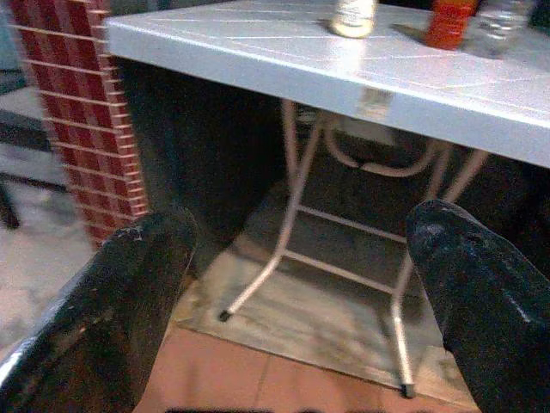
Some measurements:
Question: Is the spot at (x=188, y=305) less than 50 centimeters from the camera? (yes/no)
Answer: no

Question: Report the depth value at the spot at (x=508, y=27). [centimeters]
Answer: 50.8 centimeters or so.

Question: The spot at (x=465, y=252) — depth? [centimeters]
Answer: 7.6 centimeters or so.

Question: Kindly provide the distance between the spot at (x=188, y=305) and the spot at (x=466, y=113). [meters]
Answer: approx 0.868 meters

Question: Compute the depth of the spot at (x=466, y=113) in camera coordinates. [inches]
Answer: Approximately 14.2 inches.

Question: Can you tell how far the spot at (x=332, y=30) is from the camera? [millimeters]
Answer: Approximately 587 millimeters.

